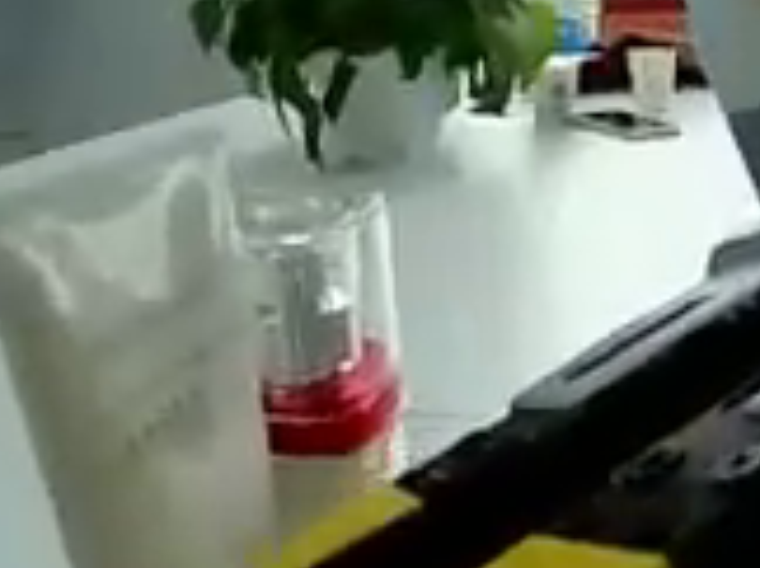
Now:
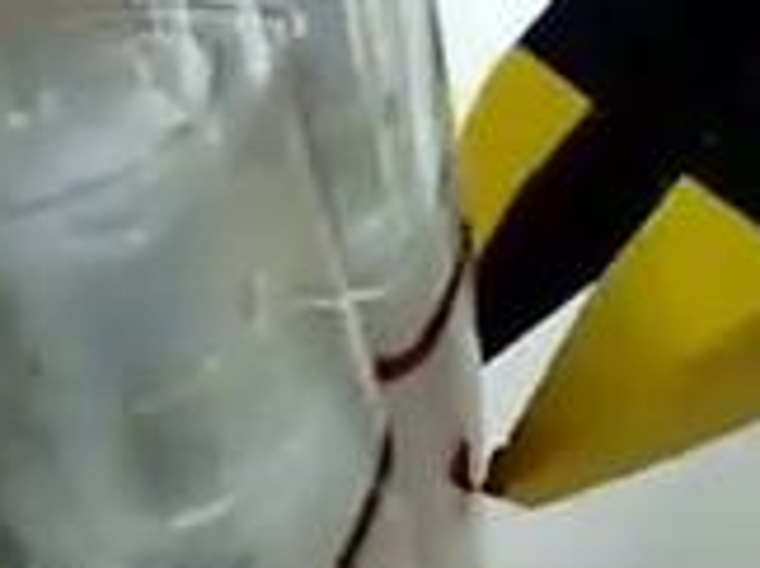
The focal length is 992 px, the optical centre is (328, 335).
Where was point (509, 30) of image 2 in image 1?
hidden
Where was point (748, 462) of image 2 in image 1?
out of view
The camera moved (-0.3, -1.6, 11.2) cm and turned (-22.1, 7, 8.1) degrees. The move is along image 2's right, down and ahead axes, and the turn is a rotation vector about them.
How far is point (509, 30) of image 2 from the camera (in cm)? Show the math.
In image 1: hidden, so can't triangulate
Depth by eye ≈ 30.1 cm
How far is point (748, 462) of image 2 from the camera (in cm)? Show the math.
In image 1: out of view, so can't triangulate
Depth by eye ≈ 17.4 cm
